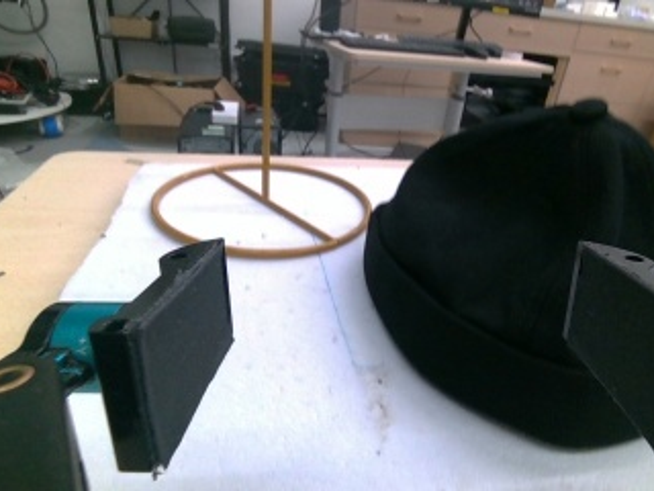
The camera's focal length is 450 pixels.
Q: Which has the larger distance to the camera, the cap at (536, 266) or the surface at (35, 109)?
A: the surface at (35, 109)
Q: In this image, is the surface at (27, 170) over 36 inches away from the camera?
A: yes
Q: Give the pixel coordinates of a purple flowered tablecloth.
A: no purple flowered tablecloth in this image
